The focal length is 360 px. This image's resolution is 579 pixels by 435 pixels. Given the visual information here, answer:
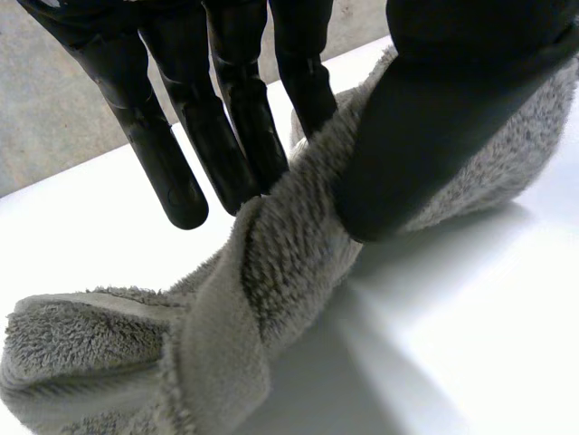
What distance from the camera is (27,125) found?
1.962ft

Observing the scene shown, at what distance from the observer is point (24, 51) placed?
556mm

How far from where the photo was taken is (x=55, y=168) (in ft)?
2.095

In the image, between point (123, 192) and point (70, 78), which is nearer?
point (123, 192)

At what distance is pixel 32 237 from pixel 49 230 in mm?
22

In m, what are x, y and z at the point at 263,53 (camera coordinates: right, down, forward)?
(-0.052, -0.324, 0.687)

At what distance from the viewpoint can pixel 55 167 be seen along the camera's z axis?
638 millimetres

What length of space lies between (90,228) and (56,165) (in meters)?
0.295

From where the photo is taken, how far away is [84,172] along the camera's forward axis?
23.76 inches

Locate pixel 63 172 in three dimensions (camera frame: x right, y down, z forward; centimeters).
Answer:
(-41.0, -8.7, 63.7)

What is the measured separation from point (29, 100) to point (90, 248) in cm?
36.4

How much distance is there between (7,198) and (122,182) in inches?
10.11

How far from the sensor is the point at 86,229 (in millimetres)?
431

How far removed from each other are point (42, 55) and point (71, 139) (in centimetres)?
13.6

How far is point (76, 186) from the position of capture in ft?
1.839

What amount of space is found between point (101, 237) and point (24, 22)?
15.73 inches

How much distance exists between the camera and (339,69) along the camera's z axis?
2.176 feet

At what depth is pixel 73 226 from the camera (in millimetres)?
445

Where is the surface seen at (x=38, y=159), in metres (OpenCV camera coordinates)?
(-0.447, -0.109, 0.624)
